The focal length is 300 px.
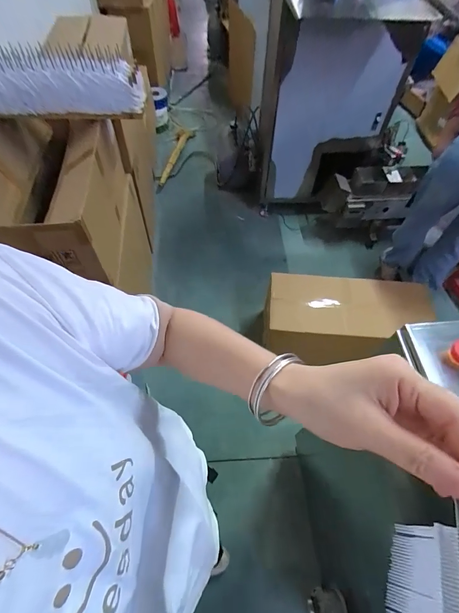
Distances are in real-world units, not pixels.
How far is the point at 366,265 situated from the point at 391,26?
3.238 feet

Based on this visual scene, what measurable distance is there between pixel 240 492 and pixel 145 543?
4.016ft

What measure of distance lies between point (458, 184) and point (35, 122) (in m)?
1.552

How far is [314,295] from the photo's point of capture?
60.08 inches

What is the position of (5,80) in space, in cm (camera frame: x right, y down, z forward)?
(-62.5, -61.9, 91.9)

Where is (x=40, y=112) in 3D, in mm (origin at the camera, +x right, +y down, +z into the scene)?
(-554, -561, 960)

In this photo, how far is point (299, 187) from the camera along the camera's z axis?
185.7 centimetres

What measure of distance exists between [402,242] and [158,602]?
68.26 inches

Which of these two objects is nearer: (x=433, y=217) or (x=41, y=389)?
(x=41, y=389)

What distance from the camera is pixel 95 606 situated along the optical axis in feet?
0.662

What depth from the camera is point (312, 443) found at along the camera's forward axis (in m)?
1.267

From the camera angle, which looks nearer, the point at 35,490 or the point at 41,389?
the point at 35,490

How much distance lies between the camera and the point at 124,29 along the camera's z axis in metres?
1.496

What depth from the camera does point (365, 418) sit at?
0.570ft

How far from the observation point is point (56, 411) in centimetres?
20.5

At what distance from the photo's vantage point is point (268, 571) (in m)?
1.124

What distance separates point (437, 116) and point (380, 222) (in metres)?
1.130

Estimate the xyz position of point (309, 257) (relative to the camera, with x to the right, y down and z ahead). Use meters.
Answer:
(0.494, -0.283, 1.903)

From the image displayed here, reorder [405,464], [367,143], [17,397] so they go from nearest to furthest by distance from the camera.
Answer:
[405,464] < [17,397] < [367,143]

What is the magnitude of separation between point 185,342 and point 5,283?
0.162 metres

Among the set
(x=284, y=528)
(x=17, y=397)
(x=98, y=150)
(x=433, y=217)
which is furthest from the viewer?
(x=433, y=217)

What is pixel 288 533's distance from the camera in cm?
118.8

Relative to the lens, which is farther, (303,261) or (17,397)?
(303,261)
